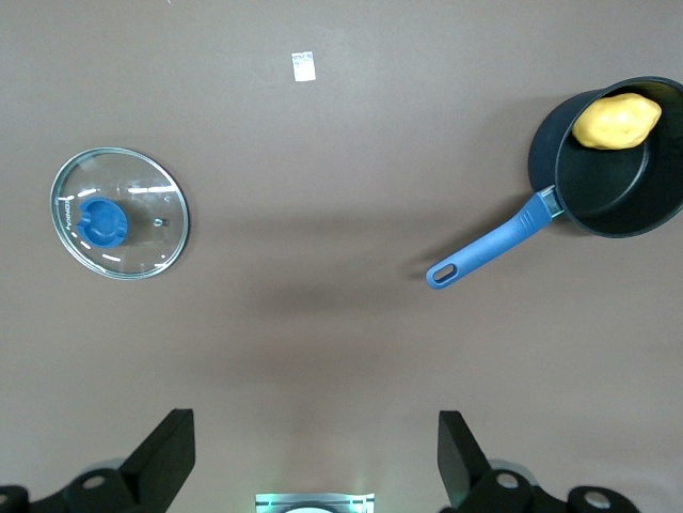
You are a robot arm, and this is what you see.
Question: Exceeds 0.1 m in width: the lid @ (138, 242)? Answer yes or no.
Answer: Yes.

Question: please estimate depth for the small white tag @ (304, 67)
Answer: About 0.484 m.

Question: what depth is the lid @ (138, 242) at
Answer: About 0.533 m.

